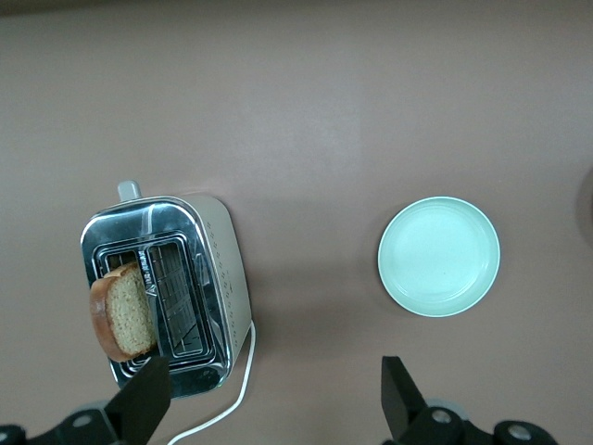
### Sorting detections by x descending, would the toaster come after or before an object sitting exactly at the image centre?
after

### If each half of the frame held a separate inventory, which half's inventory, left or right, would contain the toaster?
left

